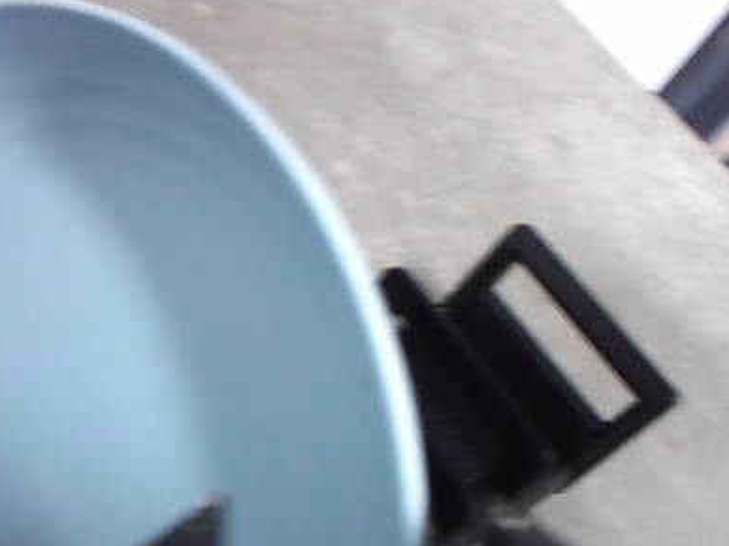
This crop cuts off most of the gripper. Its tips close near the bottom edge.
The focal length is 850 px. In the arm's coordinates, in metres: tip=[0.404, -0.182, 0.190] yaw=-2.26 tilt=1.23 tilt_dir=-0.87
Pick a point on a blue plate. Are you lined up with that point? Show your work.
Blue plate: pixel (59, 304)
Going straight down, the gripper lands at: (354, 526)
Error right in the picture ~ -0.054 m
Error up in the picture ~ 0.072 m
Picture right, in the arm's axes = (cos(yaw), sin(yaw)) = (cos(-2.26), sin(-2.26)) = (-0.636, -0.772)
Picture up, in the arm's axes = (-sin(yaw), cos(yaw)) = (0.772, -0.636)
Move = error right * picture right + error up * picture up = -0.054 * (-0.636, -0.772) + 0.072 * (0.772, -0.636) = (0.090, -0.004) m
Target = tip + move = (0.404, -0.182) + (0.090, -0.004) = (0.494, -0.186) m
Distance to move = sqrt(0.090**2 + (-0.004)**2) = 0.090 m
Lined up (within 0.02 m)? 0.090 >= 0.02, so no
